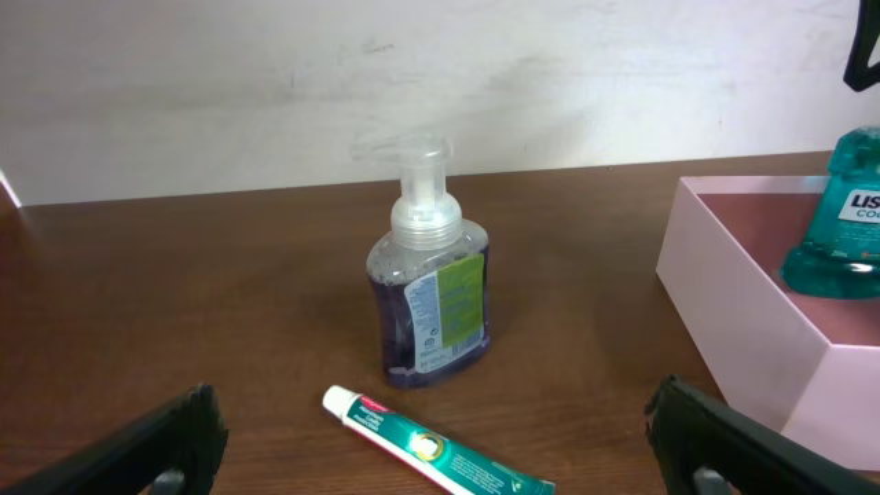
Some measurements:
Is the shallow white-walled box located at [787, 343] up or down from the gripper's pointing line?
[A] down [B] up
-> A
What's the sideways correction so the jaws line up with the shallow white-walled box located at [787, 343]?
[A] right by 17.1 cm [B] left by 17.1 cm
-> A
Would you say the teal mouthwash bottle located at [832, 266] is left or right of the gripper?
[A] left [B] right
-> B
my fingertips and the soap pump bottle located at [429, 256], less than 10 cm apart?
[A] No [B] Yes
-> A
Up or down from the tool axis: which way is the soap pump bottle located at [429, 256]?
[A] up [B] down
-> B
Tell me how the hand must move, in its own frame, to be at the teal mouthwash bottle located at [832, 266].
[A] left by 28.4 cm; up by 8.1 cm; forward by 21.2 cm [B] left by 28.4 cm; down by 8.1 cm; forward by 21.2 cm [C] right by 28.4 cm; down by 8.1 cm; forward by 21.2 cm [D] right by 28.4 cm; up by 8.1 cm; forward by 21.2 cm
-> C
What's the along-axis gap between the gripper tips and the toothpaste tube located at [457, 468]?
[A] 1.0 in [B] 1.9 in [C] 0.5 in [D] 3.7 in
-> D
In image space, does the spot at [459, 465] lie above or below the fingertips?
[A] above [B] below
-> B
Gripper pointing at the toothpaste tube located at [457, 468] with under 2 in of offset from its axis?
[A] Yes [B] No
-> B
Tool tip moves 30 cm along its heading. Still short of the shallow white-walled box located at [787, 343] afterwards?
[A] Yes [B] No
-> B
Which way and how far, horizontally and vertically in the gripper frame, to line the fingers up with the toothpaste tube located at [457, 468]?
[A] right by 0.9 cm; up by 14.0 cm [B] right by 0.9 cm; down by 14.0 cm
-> B
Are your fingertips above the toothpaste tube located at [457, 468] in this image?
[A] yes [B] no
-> A
